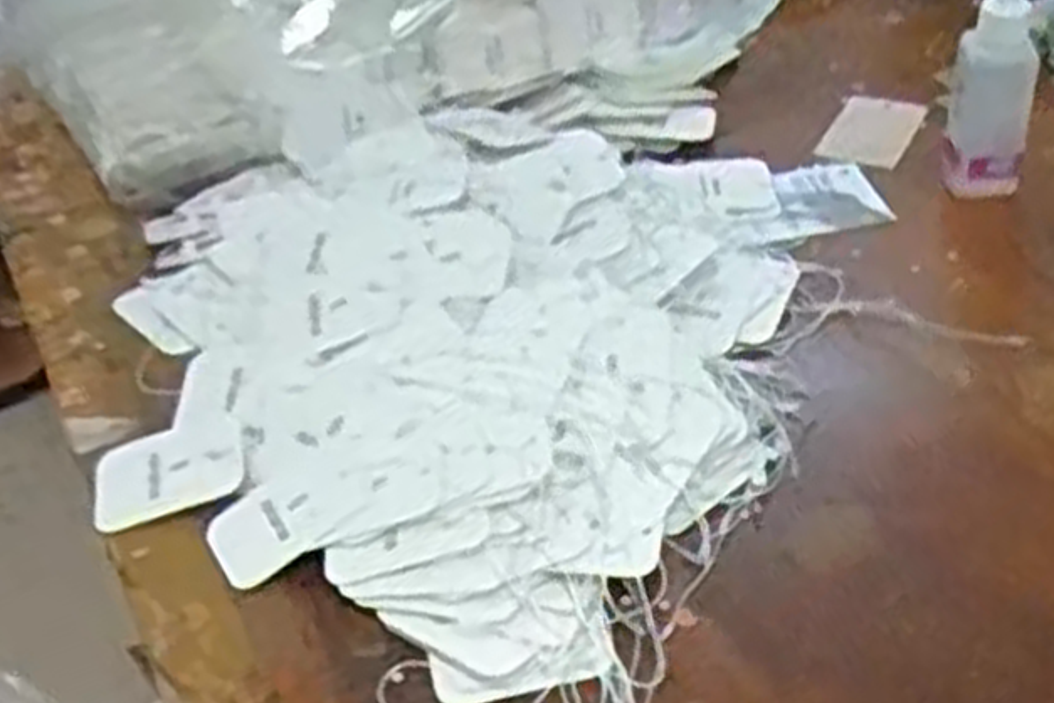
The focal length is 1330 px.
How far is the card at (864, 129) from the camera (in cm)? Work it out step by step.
Endpoints: (814, 157), (927, 108)
Physical size ≈ 7.6 cm
Size in the image = √((927 − 814)² + (157 − 108)²) = 123 px
Depth = focal length × physical size / size in the image = 1330 × 7.6 / 123 = 82.2 cm
